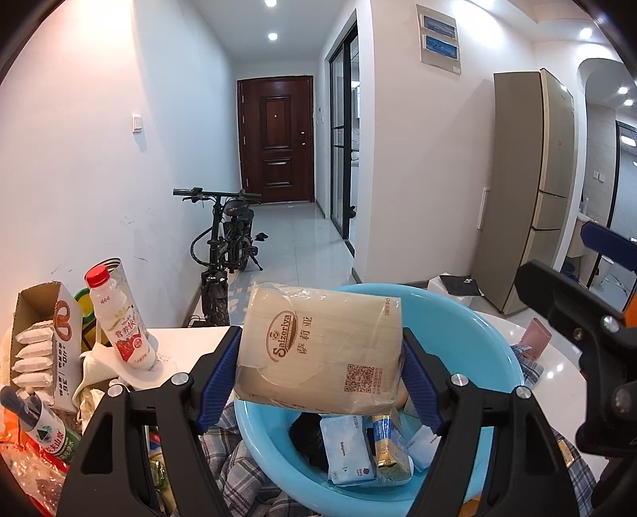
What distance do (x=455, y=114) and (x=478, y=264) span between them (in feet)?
3.798

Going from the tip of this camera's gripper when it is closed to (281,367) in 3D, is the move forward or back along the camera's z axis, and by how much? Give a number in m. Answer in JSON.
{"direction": "back", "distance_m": 0.035}

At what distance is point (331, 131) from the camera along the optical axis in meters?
2.657

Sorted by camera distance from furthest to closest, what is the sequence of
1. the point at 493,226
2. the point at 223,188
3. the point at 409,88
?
the point at 223,188 → the point at 493,226 → the point at 409,88

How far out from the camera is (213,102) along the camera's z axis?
196.9 centimetres

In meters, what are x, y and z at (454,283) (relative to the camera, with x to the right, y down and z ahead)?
(0.941, 0.125, 1.484)

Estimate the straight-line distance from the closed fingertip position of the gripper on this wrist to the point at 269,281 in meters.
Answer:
1.855

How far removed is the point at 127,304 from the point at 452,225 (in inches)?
71.72

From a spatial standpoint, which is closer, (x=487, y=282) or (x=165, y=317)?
(x=165, y=317)

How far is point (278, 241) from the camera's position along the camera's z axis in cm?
265.4

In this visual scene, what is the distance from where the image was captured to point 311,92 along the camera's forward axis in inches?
122.77

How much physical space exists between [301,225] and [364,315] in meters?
3.057

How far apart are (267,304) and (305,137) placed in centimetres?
394.1

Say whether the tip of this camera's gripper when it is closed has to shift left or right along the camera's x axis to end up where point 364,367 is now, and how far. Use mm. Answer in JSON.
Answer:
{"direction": "right", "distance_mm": 20}

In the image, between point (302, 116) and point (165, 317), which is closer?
point (165, 317)

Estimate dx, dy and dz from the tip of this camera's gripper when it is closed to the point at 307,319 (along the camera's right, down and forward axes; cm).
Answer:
(-0.4, -1.1, -2.6)

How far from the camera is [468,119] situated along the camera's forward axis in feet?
3.900

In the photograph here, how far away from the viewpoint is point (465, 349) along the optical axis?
26.6cm

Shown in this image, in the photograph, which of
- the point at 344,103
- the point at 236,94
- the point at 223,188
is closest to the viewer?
the point at 344,103

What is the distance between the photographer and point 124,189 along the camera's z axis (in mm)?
805

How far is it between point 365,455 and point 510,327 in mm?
438

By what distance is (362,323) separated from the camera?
10.4 centimetres

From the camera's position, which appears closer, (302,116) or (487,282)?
(487,282)

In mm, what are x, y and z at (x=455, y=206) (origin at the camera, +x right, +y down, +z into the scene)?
(971, -415, 1487)

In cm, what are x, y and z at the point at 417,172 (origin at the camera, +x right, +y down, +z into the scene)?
(62.1, -57.7, 135.2)

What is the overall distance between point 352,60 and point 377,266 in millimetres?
2024

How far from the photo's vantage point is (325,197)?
3333mm
